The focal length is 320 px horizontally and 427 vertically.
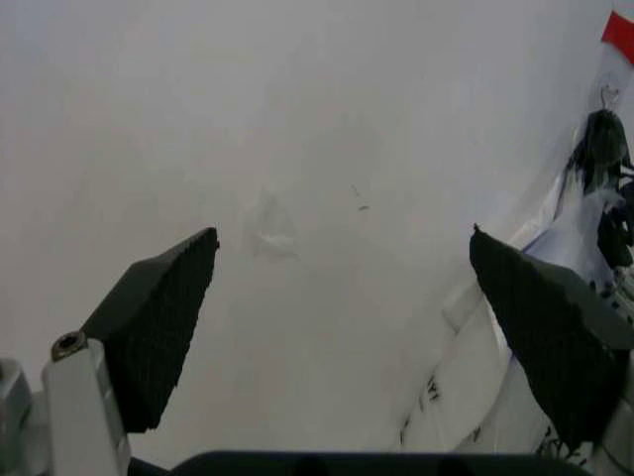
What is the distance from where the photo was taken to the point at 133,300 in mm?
84

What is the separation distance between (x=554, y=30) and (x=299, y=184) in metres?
0.335

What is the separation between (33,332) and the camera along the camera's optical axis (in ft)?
1.514

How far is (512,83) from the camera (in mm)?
391

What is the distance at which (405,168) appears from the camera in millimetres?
413

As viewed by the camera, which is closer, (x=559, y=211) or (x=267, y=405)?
(x=559, y=211)

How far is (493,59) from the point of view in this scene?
1.265 feet

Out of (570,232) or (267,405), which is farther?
(267,405)

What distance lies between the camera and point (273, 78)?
39.1 centimetres

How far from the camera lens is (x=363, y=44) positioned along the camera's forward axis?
1.258 ft

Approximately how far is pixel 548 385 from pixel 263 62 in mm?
379

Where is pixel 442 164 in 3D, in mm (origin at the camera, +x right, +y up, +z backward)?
(163, 74, -411)

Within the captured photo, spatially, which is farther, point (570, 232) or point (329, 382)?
point (329, 382)

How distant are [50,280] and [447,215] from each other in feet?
1.807

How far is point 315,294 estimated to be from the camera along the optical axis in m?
0.447

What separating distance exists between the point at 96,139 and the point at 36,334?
243mm

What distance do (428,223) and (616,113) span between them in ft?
0.810

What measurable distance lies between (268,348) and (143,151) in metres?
0.260

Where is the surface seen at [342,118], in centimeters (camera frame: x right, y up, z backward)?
(3.4, 11.5, -40.1)

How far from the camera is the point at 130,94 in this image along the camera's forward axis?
0.395 metres

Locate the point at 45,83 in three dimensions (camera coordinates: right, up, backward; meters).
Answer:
(-0.334, 0.146, -0.392)
